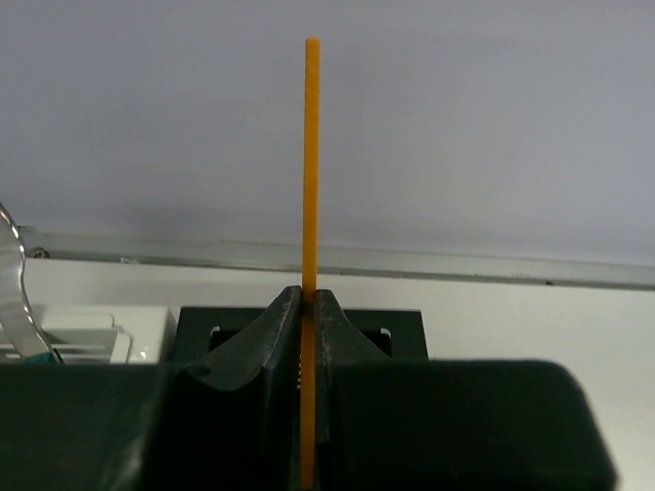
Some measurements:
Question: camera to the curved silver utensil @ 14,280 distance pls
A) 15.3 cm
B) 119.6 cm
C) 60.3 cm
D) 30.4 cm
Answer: A) 15.3 cm

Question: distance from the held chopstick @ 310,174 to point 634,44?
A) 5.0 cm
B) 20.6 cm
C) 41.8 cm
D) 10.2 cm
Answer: B) 20.6 cm

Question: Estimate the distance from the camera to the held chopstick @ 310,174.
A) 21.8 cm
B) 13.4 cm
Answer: B) 13.4 cm

